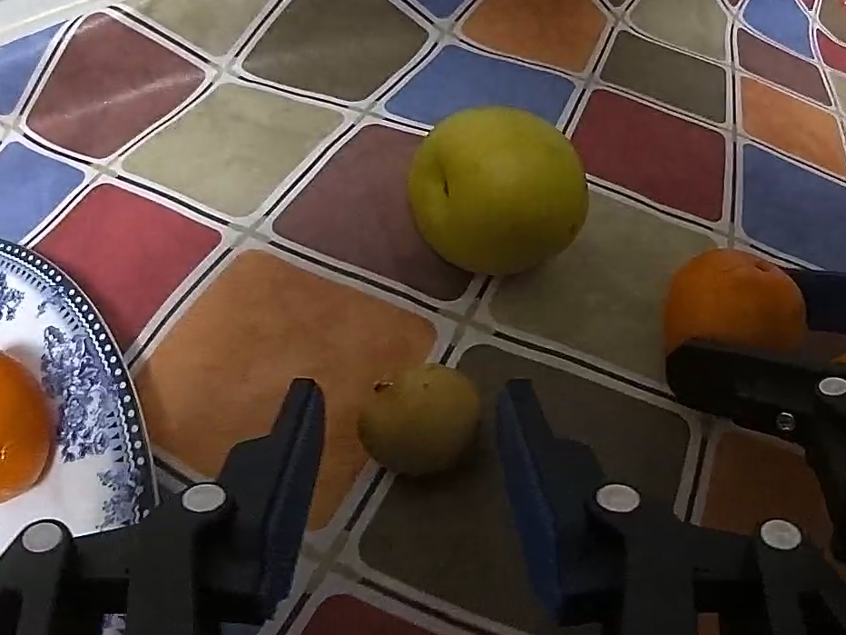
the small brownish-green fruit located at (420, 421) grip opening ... 2.6 cm
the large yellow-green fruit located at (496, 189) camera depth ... 14.1 cm
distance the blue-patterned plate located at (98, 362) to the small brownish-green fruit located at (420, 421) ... 8.6 cm
